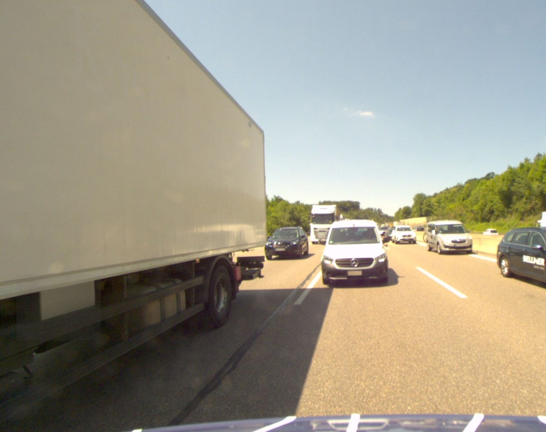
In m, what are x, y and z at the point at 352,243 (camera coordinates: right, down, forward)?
(2.64, 0.89, 11.51)

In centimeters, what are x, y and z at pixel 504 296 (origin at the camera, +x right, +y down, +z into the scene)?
(527, 183, 732)

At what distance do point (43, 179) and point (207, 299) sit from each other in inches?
122

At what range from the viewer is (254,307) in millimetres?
8113

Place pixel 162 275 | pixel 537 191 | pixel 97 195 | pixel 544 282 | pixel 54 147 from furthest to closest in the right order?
pixel 537 191 > pixel 544 282 > pixel 162 275 > pixel 97 195 > pixel 54 147

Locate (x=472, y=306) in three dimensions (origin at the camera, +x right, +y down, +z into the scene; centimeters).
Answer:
(404, 183, 662)

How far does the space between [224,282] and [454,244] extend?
48.3ft

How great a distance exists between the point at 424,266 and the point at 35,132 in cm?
1331

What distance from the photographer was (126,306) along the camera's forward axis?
13.7 feet

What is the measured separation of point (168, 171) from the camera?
4671mm

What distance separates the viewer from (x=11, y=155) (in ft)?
9.04

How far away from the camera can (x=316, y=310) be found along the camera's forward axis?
7.42m

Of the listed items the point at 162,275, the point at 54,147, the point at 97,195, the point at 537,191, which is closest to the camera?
the point at 54,147

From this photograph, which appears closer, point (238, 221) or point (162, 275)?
point (162, 275)

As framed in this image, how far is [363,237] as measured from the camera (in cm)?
1175

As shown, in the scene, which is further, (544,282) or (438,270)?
(438,270)

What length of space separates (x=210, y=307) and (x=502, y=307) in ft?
17.8

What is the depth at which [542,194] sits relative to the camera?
2386 inches

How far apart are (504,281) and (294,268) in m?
8.56

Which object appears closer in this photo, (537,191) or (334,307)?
(334,307)

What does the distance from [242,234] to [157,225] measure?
305 centimetres

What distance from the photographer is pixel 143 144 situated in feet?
13.8

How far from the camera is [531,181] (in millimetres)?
64935
